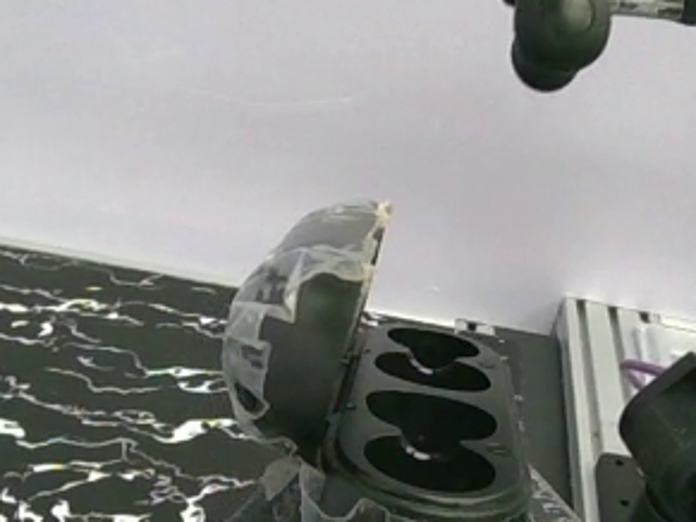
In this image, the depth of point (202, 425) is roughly 64.3 cm.
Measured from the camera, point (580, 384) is 73.4 cm away.
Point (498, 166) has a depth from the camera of 78.8 cm.
